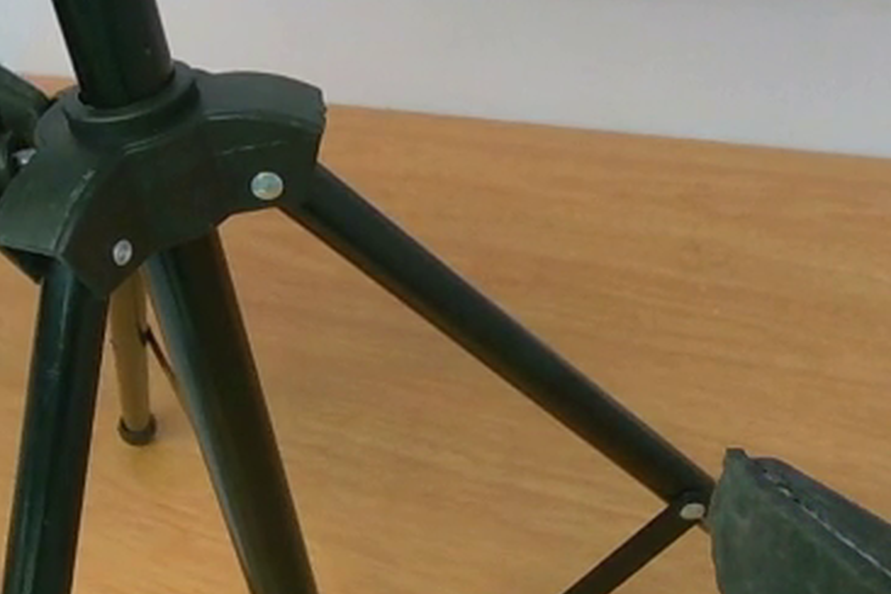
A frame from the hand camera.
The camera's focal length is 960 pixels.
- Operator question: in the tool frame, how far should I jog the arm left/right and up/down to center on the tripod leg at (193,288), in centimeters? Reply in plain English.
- The sideways and vertical offset from the gripper's axis to the tripod leg at (193,288) is 2.7 cm left and 3.3 cm down.
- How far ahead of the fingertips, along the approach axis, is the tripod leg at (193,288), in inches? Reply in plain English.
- In the gripper's forward direction, the gap from the tips to the tripod leg at (193,288) measures 3.6 in.
